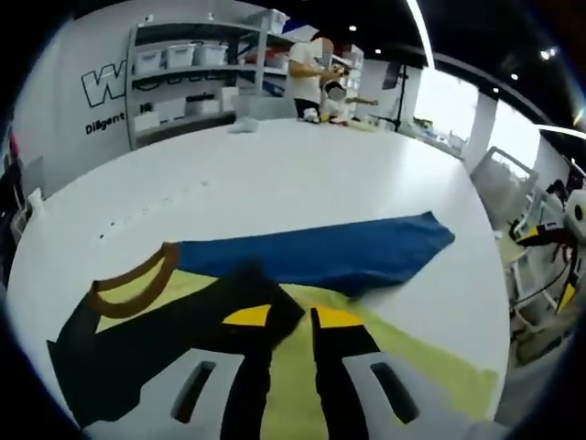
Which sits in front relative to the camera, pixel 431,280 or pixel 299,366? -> Looks like pixel 299,366.
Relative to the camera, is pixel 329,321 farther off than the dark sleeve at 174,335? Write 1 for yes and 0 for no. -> 0
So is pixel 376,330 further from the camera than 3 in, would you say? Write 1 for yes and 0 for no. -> 1
